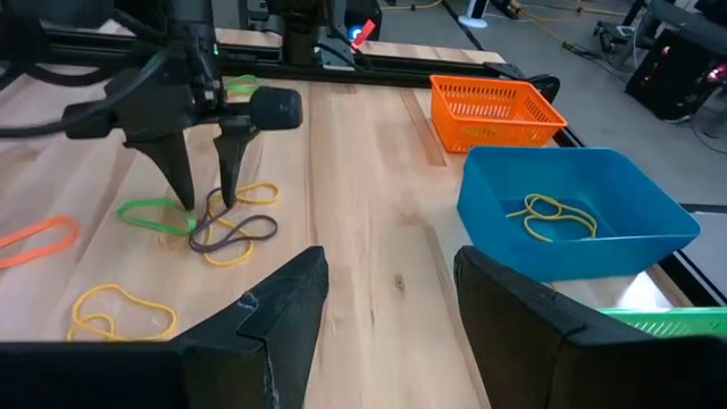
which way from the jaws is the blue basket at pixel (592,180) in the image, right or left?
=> right
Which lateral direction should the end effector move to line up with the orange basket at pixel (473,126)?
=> right
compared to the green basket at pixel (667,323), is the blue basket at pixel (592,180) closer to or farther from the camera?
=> farther
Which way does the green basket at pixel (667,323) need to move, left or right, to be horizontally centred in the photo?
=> left
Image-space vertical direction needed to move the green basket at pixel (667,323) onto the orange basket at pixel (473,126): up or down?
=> up
